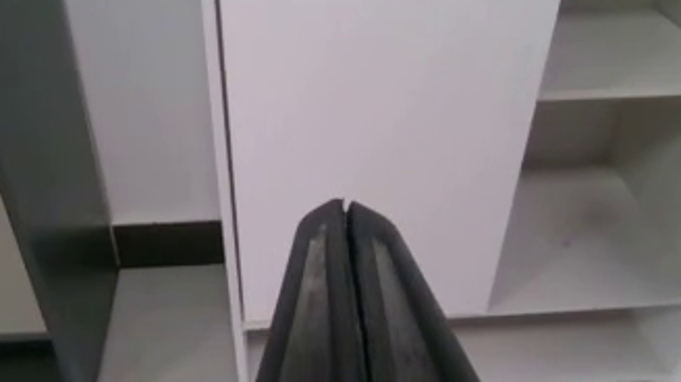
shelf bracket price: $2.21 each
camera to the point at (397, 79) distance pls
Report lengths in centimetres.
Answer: 46.2 centimetres
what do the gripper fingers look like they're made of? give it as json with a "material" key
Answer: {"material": "dark plastic or rubber"}
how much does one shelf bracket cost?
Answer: $2.21 each
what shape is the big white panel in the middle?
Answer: it's a flat, roughly rectangular panel.
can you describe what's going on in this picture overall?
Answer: a dark two-fingered gripper points forward at a piece of pale furniture with a big flat white panel. there are empty open shelves to the right, and a dark grey upright surface on the far left. nothing seems to be held in the gripper.
